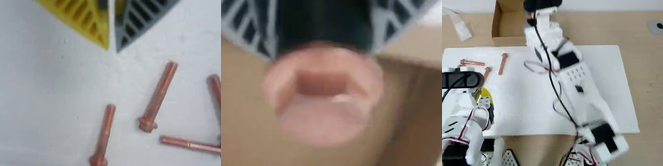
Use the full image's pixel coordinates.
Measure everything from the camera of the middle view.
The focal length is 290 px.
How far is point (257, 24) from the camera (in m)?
0.12
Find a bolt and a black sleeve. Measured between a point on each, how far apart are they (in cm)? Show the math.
Bolt: pixel (322, 94), depth ≈ 10.2 cm
Black sleeve: pixel (325, 7), depth ≈ 10.9 cm
Gap across the image ≈ 3.3 cm
Depth gap = 10.9 - 10.2 = 0.7 cm
Total distance = sqrt(gap across the image^2 + depth gap^2) = sqrt(3.3^2 + 0.7^2) = 3.4 cm
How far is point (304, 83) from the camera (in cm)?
10.3
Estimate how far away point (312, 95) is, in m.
0.10
